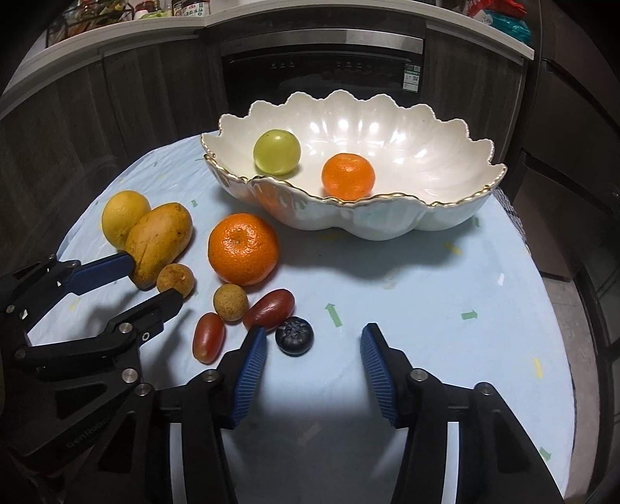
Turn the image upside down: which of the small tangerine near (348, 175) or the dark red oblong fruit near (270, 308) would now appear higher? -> The dark red oblong fruit
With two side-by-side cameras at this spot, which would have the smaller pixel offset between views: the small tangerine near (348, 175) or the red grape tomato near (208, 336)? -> The small tangerine
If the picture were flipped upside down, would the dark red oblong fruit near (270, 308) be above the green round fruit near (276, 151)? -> Yes
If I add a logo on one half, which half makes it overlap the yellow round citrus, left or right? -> Left
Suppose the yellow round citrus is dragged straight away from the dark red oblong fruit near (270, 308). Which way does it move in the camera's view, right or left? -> Left
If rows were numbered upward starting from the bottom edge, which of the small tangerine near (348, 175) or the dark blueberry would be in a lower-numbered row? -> The dark blueberry
